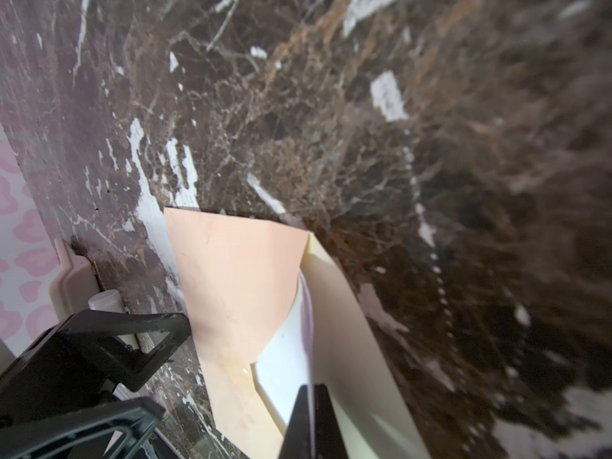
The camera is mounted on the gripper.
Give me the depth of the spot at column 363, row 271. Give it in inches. 3.1
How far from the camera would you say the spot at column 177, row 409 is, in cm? 26.5
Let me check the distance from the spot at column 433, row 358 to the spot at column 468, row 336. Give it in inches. 0.5
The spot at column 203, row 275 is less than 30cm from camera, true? yes
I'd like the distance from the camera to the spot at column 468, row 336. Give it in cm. 6.6
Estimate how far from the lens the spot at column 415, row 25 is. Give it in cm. 5.4
